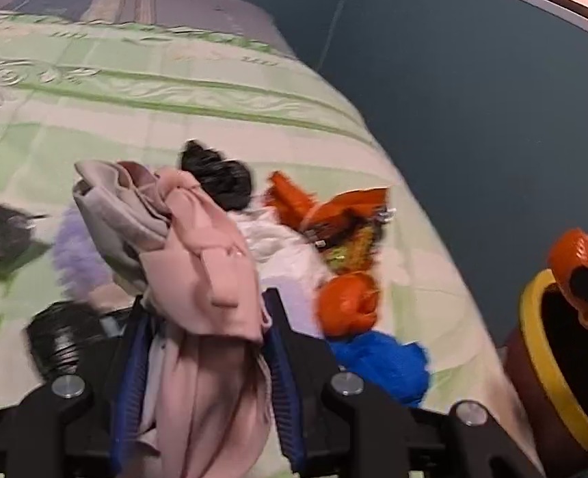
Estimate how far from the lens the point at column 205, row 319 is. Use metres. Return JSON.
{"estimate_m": 0.096}
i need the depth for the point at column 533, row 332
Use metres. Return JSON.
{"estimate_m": 0.370}
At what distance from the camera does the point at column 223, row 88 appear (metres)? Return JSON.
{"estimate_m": 0.581}
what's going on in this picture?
a gripper is holding up a bunched pink and grey cloth over a patterned sheet scattered with crumpled items, with a yellow-rimmed container off to the right.
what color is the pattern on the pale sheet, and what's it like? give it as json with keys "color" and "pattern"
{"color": "green", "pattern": "bands with swirly designs"}
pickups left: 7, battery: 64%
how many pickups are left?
there are 7 pickups left.
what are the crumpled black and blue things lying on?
they're lying on a pale patterned sheet.
